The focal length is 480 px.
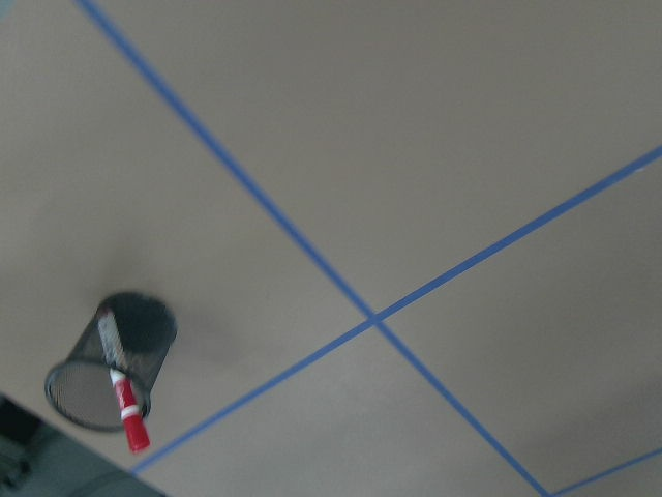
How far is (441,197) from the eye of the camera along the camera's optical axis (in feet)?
1.36

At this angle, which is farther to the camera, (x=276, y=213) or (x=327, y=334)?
(x=327, y=334)

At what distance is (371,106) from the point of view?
1.219 ft

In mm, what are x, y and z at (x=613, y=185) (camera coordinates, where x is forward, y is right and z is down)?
(406, 240, -55)

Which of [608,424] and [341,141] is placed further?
[608,424]

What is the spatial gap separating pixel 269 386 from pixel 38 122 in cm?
34.8

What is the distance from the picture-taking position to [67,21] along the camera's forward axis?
34.0 cm

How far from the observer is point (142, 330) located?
44.9 centimetres

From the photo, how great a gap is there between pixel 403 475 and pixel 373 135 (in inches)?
18.78

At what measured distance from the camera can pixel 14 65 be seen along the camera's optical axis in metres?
0.36

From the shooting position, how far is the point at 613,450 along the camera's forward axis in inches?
23.75

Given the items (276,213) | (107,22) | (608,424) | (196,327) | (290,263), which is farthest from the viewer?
(608,424)

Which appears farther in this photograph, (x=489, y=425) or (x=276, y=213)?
(x=489, y=425)

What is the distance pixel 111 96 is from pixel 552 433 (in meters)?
0.60

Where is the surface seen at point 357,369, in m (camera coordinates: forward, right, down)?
(0.532, 0.029, 0.131)

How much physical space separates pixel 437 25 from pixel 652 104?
0.595ft

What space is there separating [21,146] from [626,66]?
477mm

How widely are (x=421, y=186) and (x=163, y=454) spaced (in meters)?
0.48

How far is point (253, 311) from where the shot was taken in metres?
0.49

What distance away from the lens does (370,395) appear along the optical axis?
1.823 ft

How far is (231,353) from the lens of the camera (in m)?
0.52

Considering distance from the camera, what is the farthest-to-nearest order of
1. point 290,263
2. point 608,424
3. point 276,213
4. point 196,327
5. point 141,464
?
point 141,464, point 608,424, point 196,327, point 290,263, point 276,213

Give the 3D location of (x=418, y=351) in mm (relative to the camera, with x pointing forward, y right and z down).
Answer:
(514, 93, 108)
